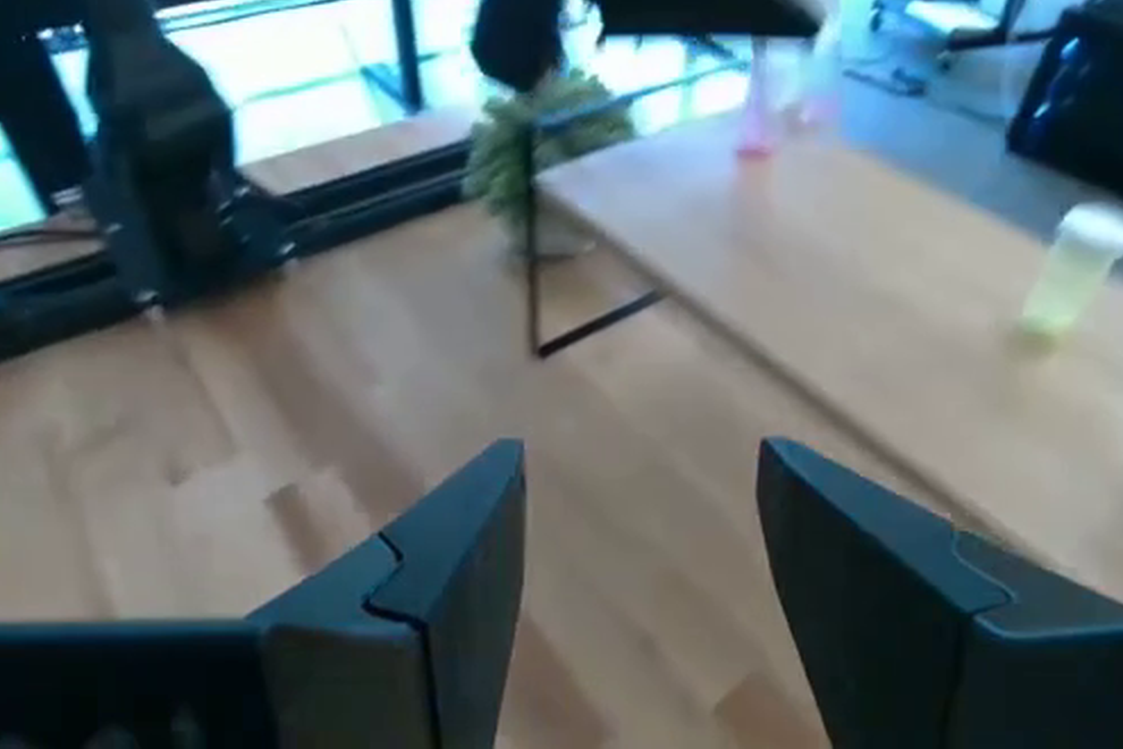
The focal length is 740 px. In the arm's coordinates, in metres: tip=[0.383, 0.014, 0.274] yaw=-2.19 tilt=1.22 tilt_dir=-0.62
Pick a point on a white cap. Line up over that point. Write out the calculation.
White cap: pixel (1101, 228)
Where the gripper would land: below the picture
Error right in the picture: about 0.205 m
Error up in the picture: about 0.193 m
Picture right, in the arm's axes = (cos(yaw), sin(yaw)) = (cos(-2.19), sin(-2.19)) = (-0.580, -0.814)
Picture up, in the arm's axes = (-sin(yaw), cos(yaw)) = (0.814, -0.580)
Move = error right * picture right + error up * picture up = 0.205 * (-0.580, -0.814) + 0.193 * (0.814, -0.580) = (0.038, -0.279) m
Target = tip + move = (0.383, 0.014) + (0.038, -0.279) = (0.421, -0.265) m
Length of the move = sqrt(0.038^2 + (-0.279)^2) = 0.282 m
Lined up before moving (within 0.02 m)? 0.282 >= 0.02, so no
